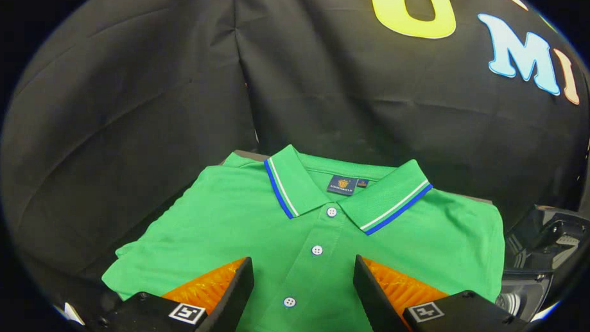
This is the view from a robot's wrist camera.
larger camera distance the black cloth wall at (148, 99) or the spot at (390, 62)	The spot at (390, 62)
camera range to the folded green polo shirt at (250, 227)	0.190 meters
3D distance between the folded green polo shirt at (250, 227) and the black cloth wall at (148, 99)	0.540 meters
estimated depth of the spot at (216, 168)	0.276 meters
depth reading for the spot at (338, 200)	0.207 meters
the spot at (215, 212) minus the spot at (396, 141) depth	-0.491 meters
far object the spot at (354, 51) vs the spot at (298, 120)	The spot at (298, 120)
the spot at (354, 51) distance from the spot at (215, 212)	0.667 meters
